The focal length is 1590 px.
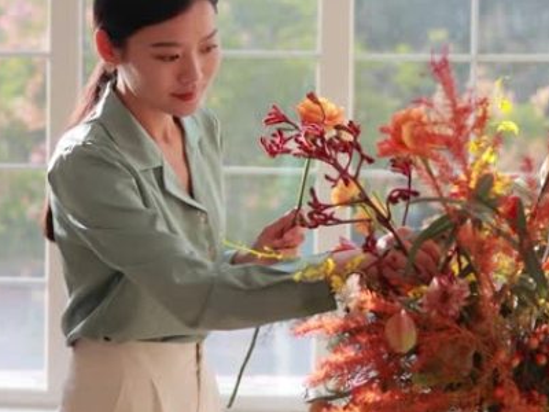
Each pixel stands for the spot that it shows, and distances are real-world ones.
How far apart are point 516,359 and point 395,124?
25 cm

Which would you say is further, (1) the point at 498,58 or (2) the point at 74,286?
(1) the point at 498,58

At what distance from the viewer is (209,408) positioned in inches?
96.4

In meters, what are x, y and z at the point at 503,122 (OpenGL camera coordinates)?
(0.24, 0.09, -1.66)

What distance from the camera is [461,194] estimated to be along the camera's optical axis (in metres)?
1.51

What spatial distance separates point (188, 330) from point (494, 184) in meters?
0.89

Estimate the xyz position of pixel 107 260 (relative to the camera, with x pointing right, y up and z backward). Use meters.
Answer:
(-0.23, -0.07, -2.15)

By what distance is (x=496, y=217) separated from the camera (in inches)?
58.7

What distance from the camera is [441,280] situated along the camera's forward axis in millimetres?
1480

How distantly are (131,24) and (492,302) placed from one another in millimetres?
912

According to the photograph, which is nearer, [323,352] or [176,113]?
[176,113]

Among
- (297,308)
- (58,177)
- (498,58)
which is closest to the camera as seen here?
(297,308)

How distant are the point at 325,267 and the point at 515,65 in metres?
2.40

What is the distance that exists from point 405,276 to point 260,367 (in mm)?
2520

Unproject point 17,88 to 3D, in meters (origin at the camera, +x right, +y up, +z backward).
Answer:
(-0.66, 0.30, -4.11)

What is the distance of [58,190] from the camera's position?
88.3 inches

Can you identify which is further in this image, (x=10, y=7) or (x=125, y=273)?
(x=10, y=7)

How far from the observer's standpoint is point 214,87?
3.99m

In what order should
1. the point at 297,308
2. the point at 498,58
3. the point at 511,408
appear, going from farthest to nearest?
the point at 498,58 → the point at 297,308 → the point at 511,408

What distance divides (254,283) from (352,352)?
1.34 feet

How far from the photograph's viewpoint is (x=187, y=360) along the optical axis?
2395 millimetres

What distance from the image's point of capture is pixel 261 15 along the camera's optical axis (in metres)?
3.99

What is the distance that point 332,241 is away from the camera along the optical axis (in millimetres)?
3933
